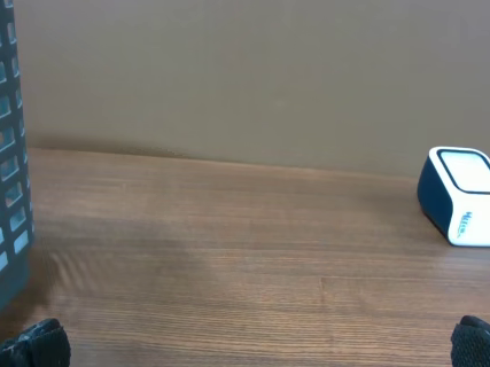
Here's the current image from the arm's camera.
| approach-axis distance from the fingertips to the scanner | 33.4 cm |
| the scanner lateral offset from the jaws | 24.7 cm to the right |
